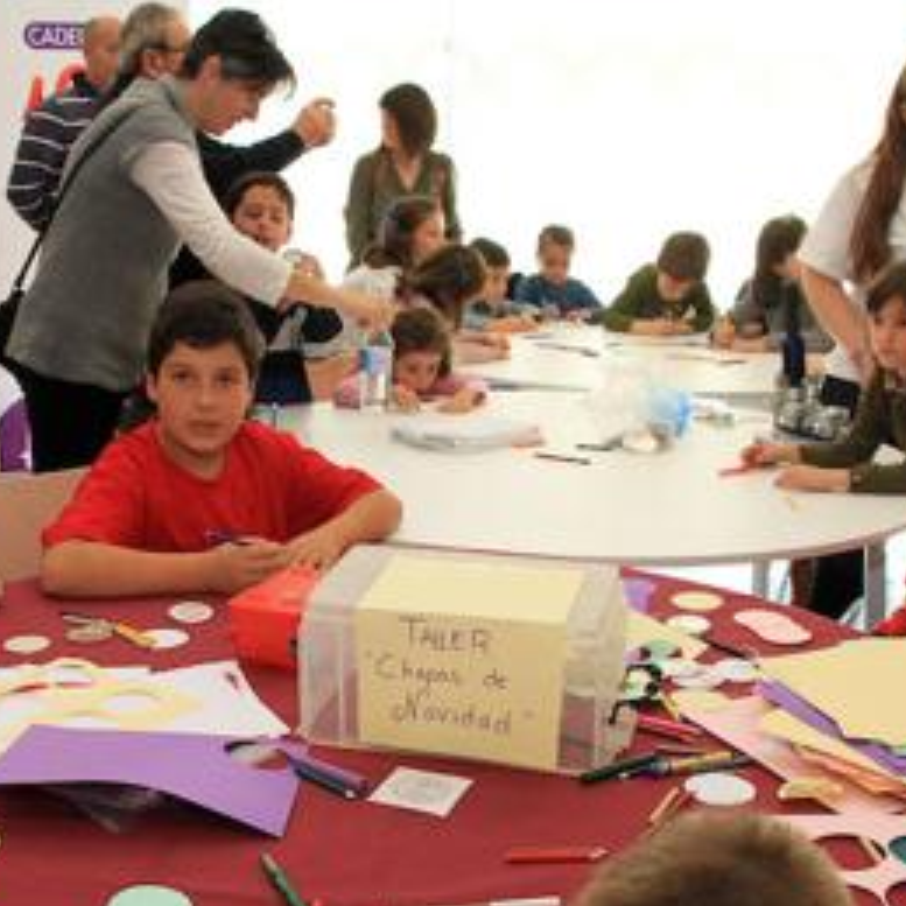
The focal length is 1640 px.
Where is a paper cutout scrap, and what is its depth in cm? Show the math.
Location: (152, 771)
Edge pixels: (8, 750), (295, 792)
Span in pixels = √((295 - 8)² + (792 - 750)²) = 290 px
Actual span ≈ 28.9 cm
Depth = focal length · actual span / span in pixels = 1640 · 28.9 / 290 = 163.4 cm
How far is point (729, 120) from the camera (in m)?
6.377
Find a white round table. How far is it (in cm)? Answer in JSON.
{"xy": [610, 491], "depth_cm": 274.5}
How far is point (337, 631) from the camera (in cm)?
173.7
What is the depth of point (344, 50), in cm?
635.7
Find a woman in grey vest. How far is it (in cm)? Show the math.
Location: (145, 239)
Edge pixels: (36, 466), (257, 19)
Span in pixels = √((257 - 36)² + (466 - 19)²) = 499 px
Actual span ≈ 95.5 cm
Depth = focal length · actual span / span in pixels = 1640 · 95.5 / 499 = 313.9 cm
